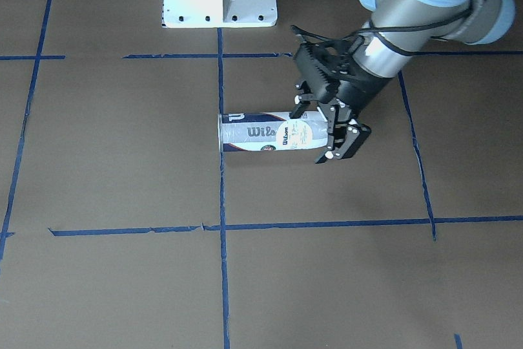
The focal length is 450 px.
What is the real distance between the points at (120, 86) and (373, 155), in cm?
55.0
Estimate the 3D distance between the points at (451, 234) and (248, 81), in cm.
51.3
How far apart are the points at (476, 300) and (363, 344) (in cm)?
22.7
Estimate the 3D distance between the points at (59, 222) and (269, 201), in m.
0.392
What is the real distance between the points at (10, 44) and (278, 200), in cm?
67.9
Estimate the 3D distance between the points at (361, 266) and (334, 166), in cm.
20.4
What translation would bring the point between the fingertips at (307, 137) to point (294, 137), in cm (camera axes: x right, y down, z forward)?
-0.9, -1.0, 12.8
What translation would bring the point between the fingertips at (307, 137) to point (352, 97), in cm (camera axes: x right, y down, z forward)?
4.8, -4.6, -11.5
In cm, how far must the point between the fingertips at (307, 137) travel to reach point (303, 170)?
17.2
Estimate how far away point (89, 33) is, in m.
1.005
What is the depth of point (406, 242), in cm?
83.7
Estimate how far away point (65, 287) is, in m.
0.778
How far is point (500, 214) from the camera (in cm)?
87.5
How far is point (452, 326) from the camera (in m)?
0.779
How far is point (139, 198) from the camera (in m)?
0.848
